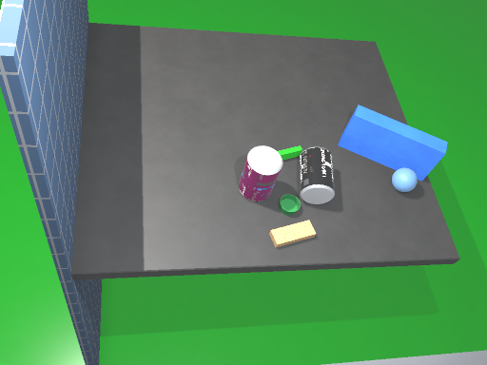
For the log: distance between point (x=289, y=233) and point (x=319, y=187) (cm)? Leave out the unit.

11

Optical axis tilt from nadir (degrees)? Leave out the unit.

36

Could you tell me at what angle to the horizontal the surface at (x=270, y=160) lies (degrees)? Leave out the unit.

0

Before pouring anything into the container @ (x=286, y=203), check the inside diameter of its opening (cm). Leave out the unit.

4

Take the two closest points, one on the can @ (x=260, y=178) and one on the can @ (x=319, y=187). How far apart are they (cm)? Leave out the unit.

6

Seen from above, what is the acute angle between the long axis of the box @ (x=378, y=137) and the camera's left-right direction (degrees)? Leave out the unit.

22

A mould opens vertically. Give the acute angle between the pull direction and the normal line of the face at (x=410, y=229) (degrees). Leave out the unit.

0

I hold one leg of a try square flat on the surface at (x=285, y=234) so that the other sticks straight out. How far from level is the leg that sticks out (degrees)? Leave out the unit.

90

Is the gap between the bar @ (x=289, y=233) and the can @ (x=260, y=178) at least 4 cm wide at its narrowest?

yes

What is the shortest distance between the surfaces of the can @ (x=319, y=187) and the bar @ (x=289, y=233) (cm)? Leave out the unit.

5

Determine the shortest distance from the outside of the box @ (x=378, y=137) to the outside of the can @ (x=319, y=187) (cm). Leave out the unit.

8

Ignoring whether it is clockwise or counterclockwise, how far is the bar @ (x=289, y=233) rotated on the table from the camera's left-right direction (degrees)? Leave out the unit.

21

